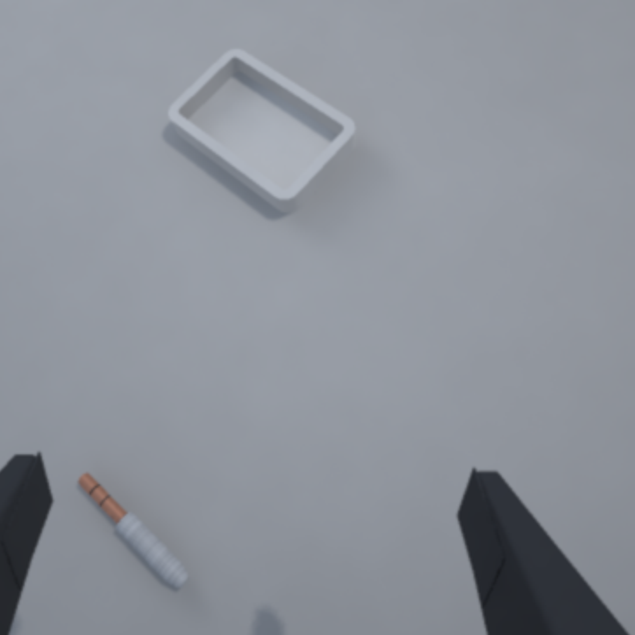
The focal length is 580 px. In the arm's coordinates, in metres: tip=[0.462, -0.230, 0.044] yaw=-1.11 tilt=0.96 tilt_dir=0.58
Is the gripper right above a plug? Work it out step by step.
Plug: at (137, 535)
Going straight down, the gripper lands at: (310, 491)
Offset right in the image ≈ -0.077 m
Offset up in the image ≈ -0.021 m
Image right, in the arm's axes = (cos(yaw), sin(yaw)) = (cos(-1.11), sin(-1.11)) = (0.445, -0.896)
Image up, in the arm's axes = (-sin(yaw), cos(yaw)) = (0.896, 0.445)
Move = offset right · image right + offset up · image up = -0.077 · (0.445, -0.896) + (-0.021) · (0.896, 0.445) = (-0.053, 0.060) m
New position = tip + move = (0.462, -0.230) + (-0.053, 0.060) = (0.409, -0.170) m
Length of the move = √((-0.053)² + 0.060²) = 0.080 m
Lined up (within 0.02 m)? 0.080 ≥ 0.02, so no
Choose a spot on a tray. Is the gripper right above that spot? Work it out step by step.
Tray: at (263, 128)
Going straight down, the gripper lands at: (310, 491)
Offset right in the image ≈ -0.028 m
Offset up in the image ≈ 0.198 m
Image right, in the arm's axes = (cos(yaw), sin(yaw)) = (cos(-1.11), sin(-1.11)) = (0.445, -0.896)
Image up, in the arm's axes = (-sin(yaw), cos(yaw)) = (0.896, 0.445)
Move = offset right · image right + offset up · image up = -0.028 · (0.445, -0.896) + 0.198 · (0.896, 0.445) = (0.165, 0.113) m
New position = tip + move = (0.462, -0.230) + (0.165, 0.113) = (0.627, -0.117) m
Length of the move = √(0.165² + 0.113²) = 0.200 m
Lined up (within 0.02 m)? 0.200 ≥ 0.02, so no
